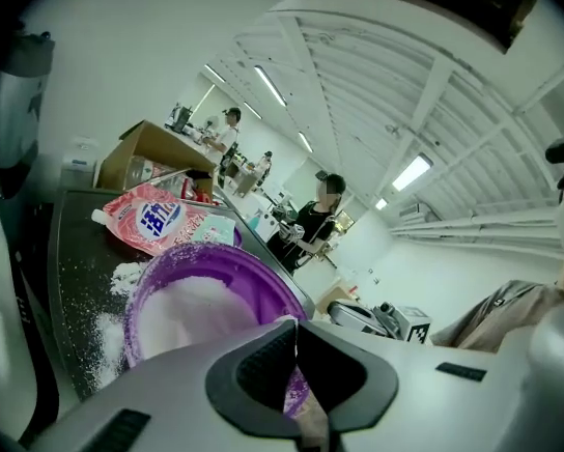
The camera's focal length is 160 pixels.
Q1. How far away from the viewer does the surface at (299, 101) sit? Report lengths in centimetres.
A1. Its depth is about 309.9 cm.

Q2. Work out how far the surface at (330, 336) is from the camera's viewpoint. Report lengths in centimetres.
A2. That's 7.2 cm.

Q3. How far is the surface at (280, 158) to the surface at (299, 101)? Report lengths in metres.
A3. Looks like 2.188 m.

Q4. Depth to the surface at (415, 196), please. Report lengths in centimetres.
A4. The depth is 253.5 cm.

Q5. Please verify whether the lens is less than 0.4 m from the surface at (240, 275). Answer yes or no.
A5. Yes.

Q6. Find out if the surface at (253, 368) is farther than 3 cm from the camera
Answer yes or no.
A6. Yes.

